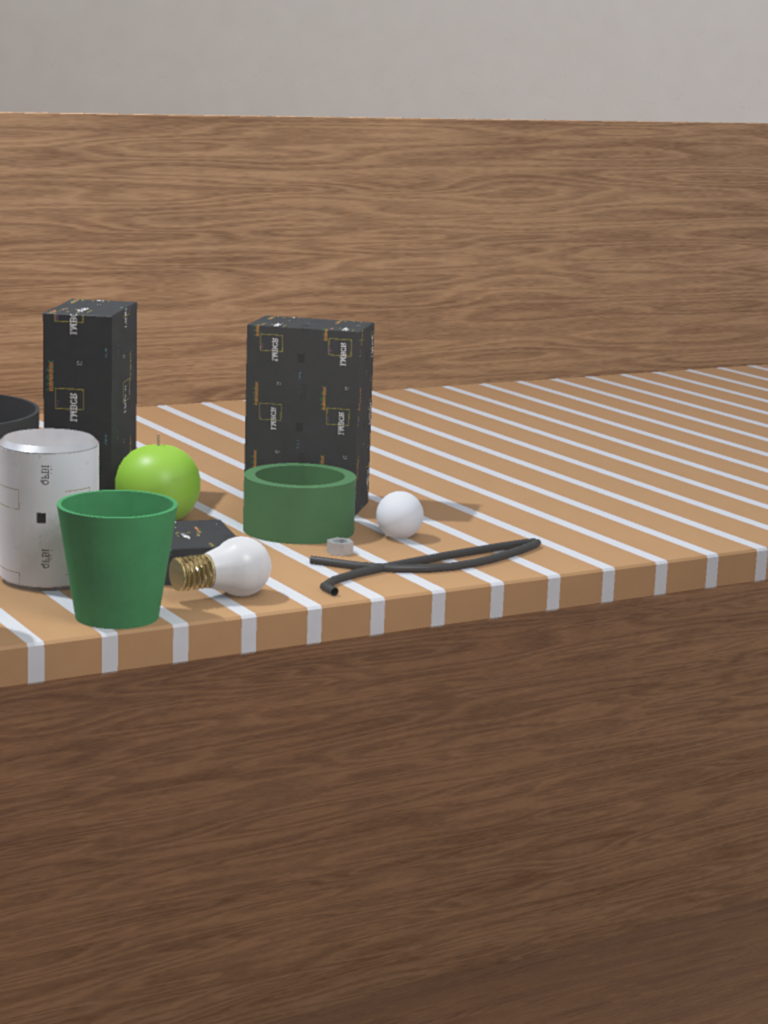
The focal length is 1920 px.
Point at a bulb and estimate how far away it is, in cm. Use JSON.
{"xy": [224, 568], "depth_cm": 141.1}
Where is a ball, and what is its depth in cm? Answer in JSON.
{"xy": [399, 515], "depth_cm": 159.9}
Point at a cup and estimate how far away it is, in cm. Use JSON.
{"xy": [117, 555], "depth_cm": 132.5}
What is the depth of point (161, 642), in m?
1.359
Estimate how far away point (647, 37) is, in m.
3.664
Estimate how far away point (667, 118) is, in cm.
367.0
